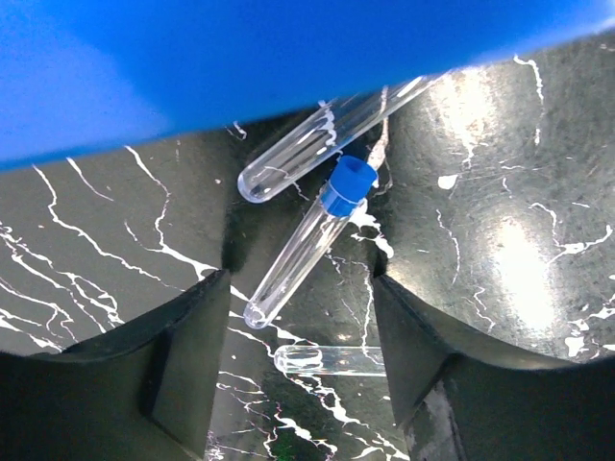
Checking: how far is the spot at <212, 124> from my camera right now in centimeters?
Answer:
~11.5 centimeters.
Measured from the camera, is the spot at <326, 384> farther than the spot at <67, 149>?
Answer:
Yep.
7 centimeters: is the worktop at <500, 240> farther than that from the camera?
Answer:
Yep.
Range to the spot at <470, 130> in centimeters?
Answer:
~11.2 centimeters.
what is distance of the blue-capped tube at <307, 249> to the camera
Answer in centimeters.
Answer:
~14.2 centimeters.
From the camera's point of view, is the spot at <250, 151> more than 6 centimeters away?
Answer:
Yep.
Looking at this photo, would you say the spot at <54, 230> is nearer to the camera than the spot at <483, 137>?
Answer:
Nope.
